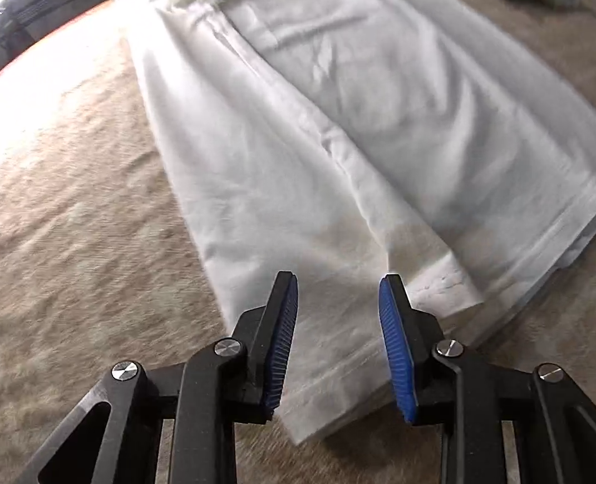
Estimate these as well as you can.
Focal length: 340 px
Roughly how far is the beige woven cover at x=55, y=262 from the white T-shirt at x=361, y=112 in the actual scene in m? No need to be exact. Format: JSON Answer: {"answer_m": 0.21}
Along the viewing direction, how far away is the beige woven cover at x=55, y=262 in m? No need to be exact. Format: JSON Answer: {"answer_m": 0.17}
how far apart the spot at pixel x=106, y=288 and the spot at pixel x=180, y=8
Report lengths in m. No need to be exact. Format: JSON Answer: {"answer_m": 0.29}
